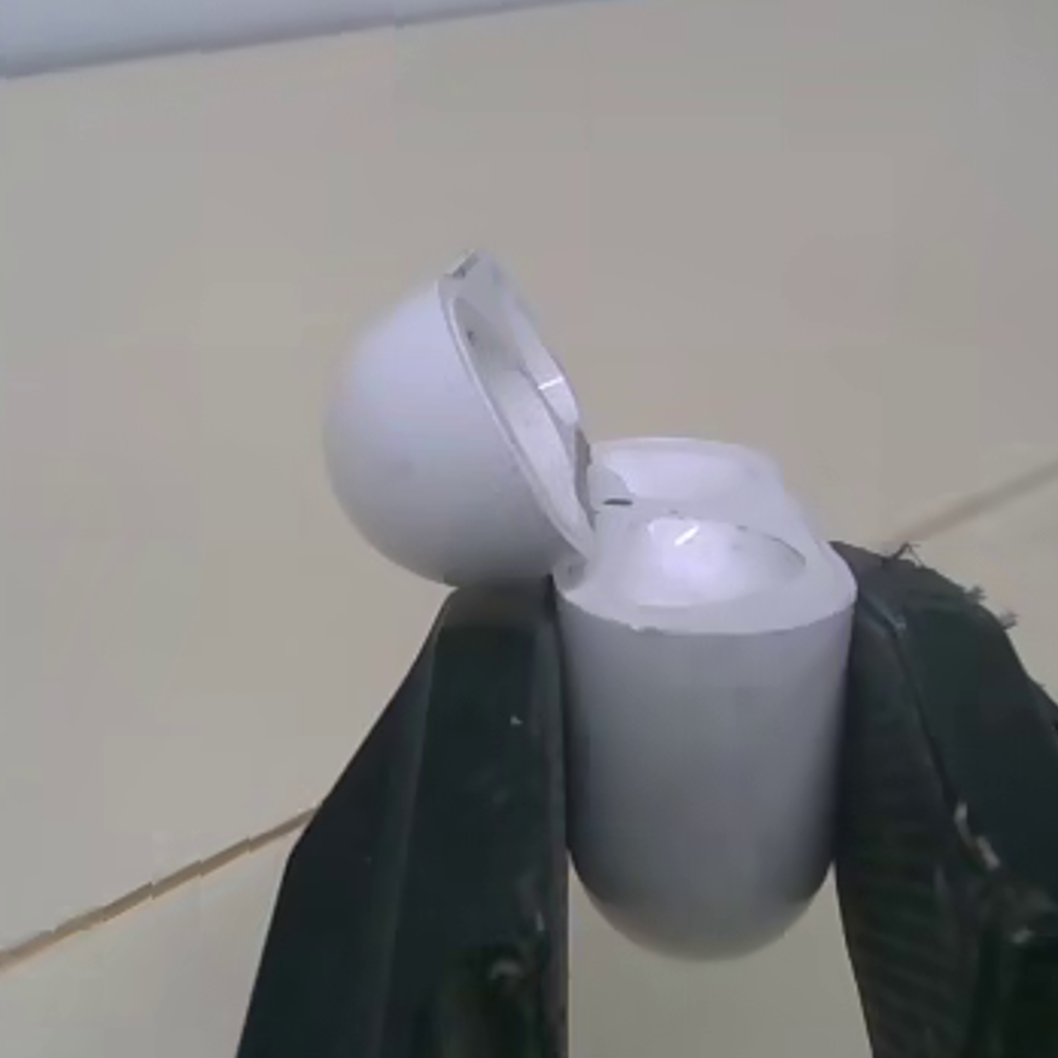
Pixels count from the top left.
[request] What's the actual width across the lid at (457, 454)?
a. 1.9 cm
b. 4.0 cm
c. 8.2 cm
d. 0.9 cm
[reply] a
